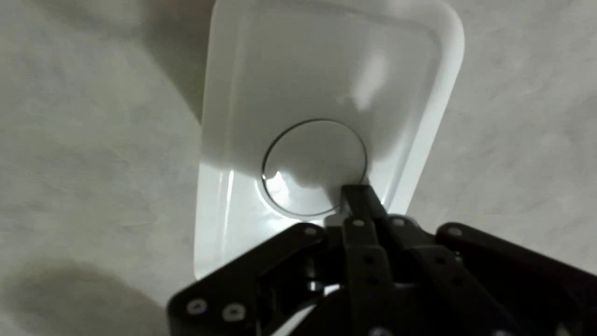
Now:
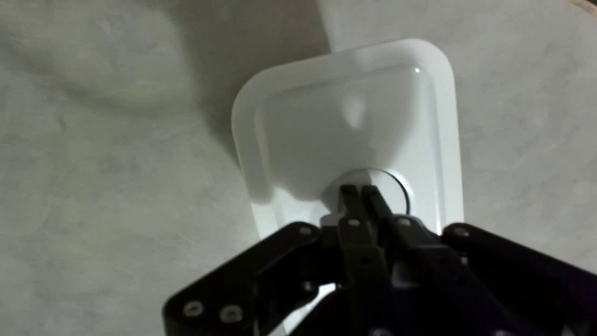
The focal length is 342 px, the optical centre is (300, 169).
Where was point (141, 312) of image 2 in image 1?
[76, 229]
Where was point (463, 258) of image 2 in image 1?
on the gripper
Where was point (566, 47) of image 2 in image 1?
out of view
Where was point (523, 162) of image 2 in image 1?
[492, 110]
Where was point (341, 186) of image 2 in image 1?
on the gripper
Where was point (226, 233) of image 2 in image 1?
[167, 155]
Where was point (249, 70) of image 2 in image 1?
out of view
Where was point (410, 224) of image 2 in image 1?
on the gripper
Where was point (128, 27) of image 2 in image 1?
out of view
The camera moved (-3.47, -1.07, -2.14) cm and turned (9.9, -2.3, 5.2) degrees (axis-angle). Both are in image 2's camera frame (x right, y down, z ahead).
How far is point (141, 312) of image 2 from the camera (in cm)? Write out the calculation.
In image 1: (76, 229)
Lens distortion: small
With the camera's turn undone = (76, 229) rotated by (-9.9, 2.3, -5.2) degrees = (93, 310)
Parallax in x = 93 - 141 = -48 px
Pixels from centre = 93 - 300 = -207 px
Depth = (focal length · move right - pixels from centre · move ahead) / parallax = (342 · (-3.47) - (-207) · (-2.14)) / (-48) = (-1186.74 - 442.98) / (-48) = -1629.72 / (-48) = 34.0 cm
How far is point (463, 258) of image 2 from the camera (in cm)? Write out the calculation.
In image 1: it moves with the camera, so can't triangulate
Estimated depth ≈ 11.5 cm
